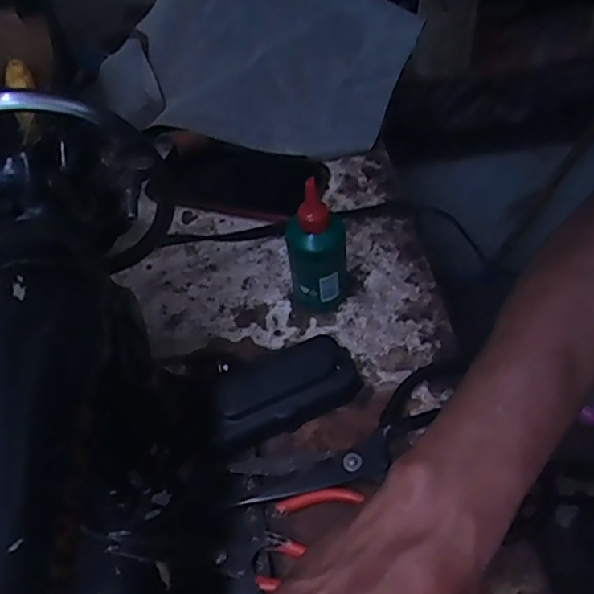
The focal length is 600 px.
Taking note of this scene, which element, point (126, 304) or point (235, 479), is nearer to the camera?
point (126, 304)

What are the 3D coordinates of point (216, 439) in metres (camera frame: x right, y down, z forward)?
(-0.051, 0.090, 0.379)

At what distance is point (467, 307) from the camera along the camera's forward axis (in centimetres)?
99.9

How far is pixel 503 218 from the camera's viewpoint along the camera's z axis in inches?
43.34

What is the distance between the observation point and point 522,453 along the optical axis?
273 mm

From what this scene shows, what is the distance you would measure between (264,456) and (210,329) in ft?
0.362

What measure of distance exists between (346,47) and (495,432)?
1.439 feet

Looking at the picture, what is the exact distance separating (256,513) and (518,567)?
15.2 centimetres

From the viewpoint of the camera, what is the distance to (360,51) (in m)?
0.586

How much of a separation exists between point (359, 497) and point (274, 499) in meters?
0.052

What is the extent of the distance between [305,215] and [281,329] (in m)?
0.099

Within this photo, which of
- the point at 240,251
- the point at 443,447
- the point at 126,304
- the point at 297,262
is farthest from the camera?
the point at 240,251

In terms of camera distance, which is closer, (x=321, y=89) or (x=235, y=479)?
(x=235, y=479)

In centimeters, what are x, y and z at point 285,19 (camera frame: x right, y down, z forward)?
(-1.1, -27.8, 60.2)

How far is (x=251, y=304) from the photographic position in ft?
1.517

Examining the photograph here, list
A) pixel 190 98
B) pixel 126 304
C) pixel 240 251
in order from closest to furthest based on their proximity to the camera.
pixel 126 304 → pixel 240 251 → pixel 190 98

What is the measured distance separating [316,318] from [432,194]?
0.711 metres

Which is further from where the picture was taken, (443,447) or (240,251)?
(240,251)

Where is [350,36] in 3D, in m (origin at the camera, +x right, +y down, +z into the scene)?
(0.052, -0.257, 0.591)

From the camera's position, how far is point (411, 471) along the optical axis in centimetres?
27.4

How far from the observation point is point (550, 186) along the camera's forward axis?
3.392 ft

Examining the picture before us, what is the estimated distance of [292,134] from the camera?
21.55 inches

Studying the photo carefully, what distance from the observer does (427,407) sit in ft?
1.298
